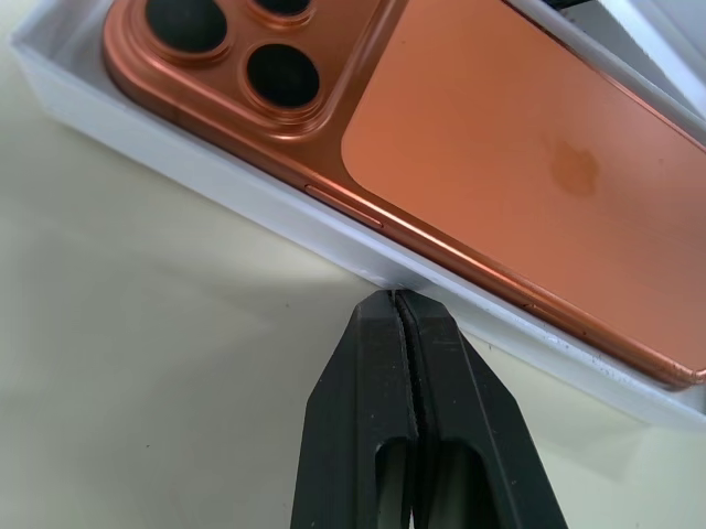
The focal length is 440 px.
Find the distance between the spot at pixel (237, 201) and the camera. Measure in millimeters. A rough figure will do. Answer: 87
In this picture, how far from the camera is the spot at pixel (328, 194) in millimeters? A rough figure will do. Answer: 81
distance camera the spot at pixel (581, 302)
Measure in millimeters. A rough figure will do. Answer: 93
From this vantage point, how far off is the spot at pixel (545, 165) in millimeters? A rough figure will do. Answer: 98
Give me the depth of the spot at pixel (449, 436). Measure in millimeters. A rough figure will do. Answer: 56
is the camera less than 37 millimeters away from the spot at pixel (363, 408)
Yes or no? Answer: no
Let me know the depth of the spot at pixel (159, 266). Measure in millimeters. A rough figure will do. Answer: 90
